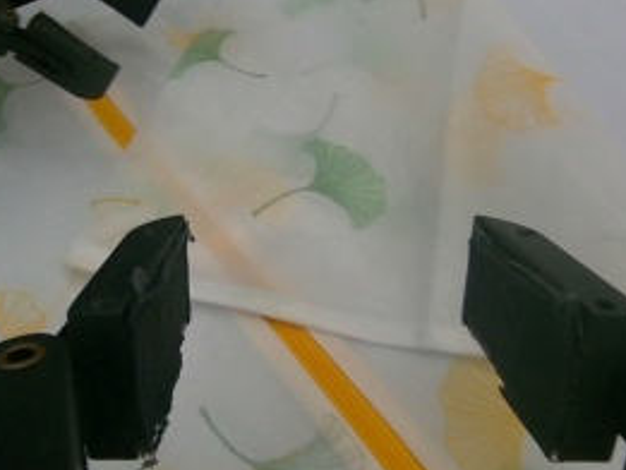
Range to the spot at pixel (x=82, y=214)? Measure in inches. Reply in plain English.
The spot at pixel (x=82, y=214) appears at a camera distance of 9.4 in.
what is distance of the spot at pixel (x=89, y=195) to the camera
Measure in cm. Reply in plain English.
The depth of the spot at pixel (x=89, y=195) is 24.6 cm.
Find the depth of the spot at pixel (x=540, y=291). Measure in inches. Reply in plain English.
In camera coordinates, the spot at pixel (x=540, y=291) has a depth of 3.1 in.
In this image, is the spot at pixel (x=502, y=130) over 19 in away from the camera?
no
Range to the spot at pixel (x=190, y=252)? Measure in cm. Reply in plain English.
The spot at pixel (x=190, y=252) appears at a camera distance of 22.7 cm.
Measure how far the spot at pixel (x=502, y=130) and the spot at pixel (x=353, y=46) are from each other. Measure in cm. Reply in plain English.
The straight-line distance between the spot at pixel (x=502, y=130) and the spot at pixel (x=353, y=46) is 9.9 cm.
